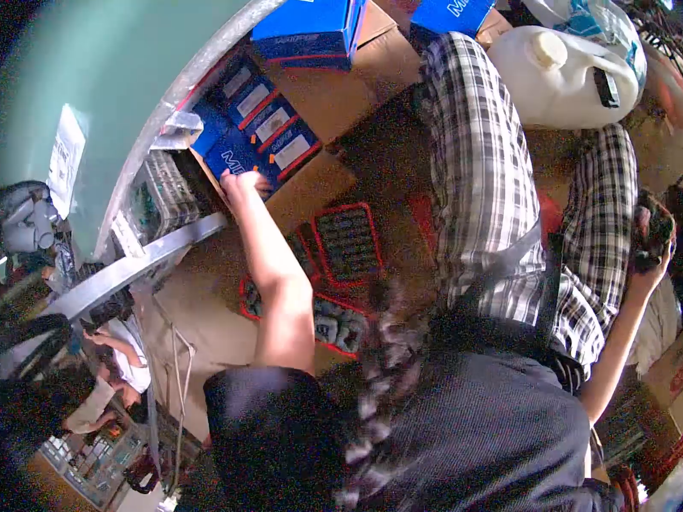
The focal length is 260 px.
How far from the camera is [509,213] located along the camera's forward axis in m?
0.280

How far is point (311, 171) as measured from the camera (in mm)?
560

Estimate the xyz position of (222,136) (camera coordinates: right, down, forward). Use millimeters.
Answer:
(-321, -314, 597)

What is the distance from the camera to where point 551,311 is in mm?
235

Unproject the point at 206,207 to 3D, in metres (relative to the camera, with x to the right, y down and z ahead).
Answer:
(-0.423, -0.150, 0.730)

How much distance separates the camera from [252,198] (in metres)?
0.423

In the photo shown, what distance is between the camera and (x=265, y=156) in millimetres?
592

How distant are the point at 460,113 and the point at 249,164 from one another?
50.4 centimetres

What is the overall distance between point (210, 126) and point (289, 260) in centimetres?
51.8

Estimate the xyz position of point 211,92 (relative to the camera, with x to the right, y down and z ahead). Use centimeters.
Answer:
(-36.9, -44.7, 55.8)

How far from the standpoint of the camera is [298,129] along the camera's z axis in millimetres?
548

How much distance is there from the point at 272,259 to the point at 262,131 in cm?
39.0

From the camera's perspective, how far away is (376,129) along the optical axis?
493mm

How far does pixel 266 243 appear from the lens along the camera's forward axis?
14.40 inches

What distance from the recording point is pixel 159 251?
44.4 centimetres
